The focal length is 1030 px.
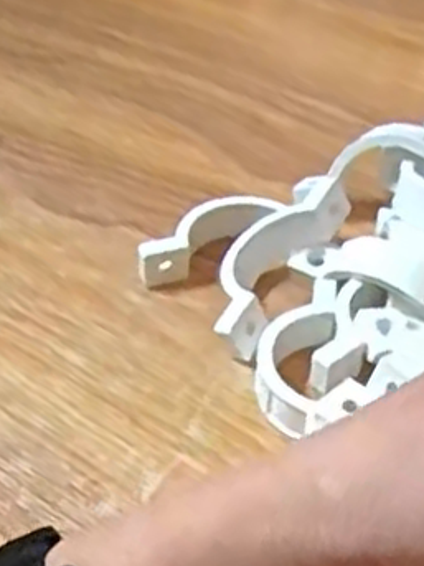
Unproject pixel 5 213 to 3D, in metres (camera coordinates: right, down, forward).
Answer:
(-0.097, -0.033, 0.479)

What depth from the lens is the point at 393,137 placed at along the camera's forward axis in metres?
0.457

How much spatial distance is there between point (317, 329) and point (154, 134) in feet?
0.592

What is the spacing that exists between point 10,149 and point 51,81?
2.76 inches

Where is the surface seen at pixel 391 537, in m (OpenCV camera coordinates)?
(0.038, 0.054, 0.219)

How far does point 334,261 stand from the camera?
17.26 inches

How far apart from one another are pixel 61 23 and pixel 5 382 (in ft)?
1.028

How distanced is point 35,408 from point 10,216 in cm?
12.3

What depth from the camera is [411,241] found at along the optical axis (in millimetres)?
424

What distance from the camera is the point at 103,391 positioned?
394mm

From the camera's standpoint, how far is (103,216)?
0.476m

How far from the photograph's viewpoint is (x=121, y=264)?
0.449 metres

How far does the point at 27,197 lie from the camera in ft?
1.608

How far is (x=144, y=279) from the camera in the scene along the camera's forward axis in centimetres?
43.6

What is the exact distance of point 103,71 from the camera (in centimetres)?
59.4

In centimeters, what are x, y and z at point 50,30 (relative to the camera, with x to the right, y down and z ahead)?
(-9.9, -15.4, 62.7)
